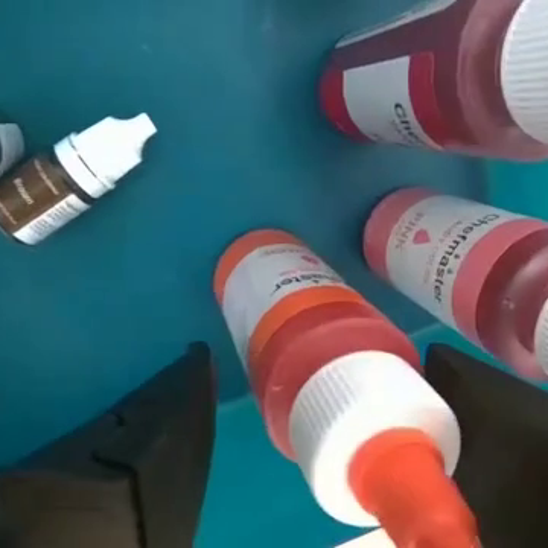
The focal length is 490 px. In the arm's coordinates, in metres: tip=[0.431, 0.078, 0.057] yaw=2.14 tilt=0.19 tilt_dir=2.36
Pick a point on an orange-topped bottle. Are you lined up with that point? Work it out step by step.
Orange-topped bottle: pixel (318, 358)
Where the gripper would land: (324, 360)
Offset right in the image ~ -0.006 m
Offset up in the image ~ 0.010 m
Image right, in the arm's axes = (cos(yaw), sin(yaw)) = (cos(2.14), sin(2.14)) = (-0.539, 0.842)
Image up, in the arm's axes = (-sin(yaw), cos(yaw)) = (-0.842, -0.539)
Move = offset right * image right + offset up * image up = -0.006 * (-0.539, 0.842) + 0.010 * (-0.842, -0.539) = (-0.005, -0.010) m
Goal = tip + move = (0.431, 0.078) + (-0.005, -0.010) = (0.426, 0.068) m
Length of the move = sqrt((-0.005)**2 + (-0.010)**2) = 0.011 m
Lined up (within 0.02 m)? 0.011 < 0.02, so yes
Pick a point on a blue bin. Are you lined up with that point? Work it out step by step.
Blue bin: pixel (15, 366)
Where the gripper would land: (324, 360)
Offset right in the image ~ -0.087 m
Offset up in the image ~ -0.028 m
Image right, in the arm's axes = (cos(yaw), sin(yaw)) = (cos(2.14), sin(2.14)) = (-0.539, 0.842)
Image up, in the arm's axes = (-sin(yaw), cos(yaw)) = (-0.842, -0.539)
Move = offset right * image right + offset up * image up = -0.087 * (-0.539, 0.842) + (-0.028) * (-0.842, -0.539) = (0.070, -0.058) m
Goal = tip + move = (0.431, 0.078) + (0.070, -0.058) = (0.501, 0.020) m
Length of the move = sqrt(0.070**2 + (-0.058)**2) = 0.091 m
Lined up (within 0.02 m)? 0.091 >= 0.02, so no
